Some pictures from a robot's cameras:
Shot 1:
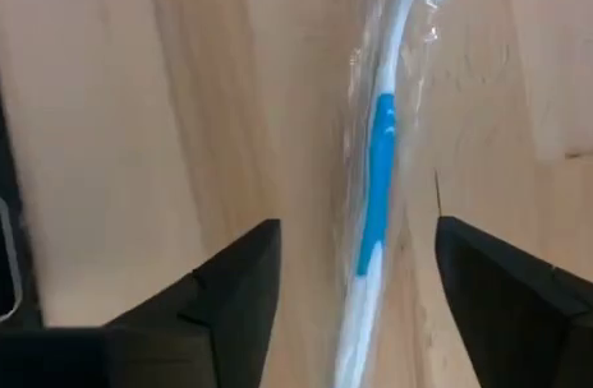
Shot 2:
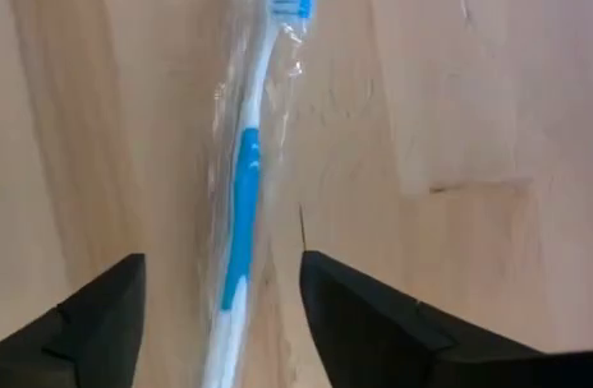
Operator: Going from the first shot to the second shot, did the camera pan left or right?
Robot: Right
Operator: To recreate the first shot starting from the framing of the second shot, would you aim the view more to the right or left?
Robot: Left
